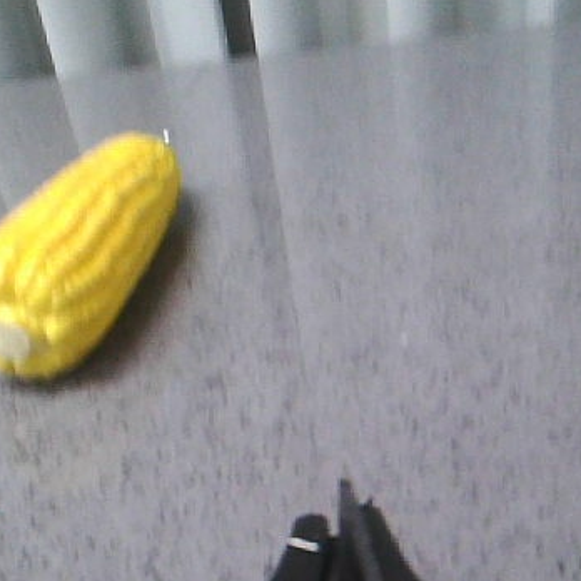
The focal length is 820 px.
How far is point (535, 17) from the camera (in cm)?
67.5
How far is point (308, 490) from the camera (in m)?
0.223
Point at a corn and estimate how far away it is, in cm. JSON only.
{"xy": [65, 256], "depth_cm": 27.7}
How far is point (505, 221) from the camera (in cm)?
35.9
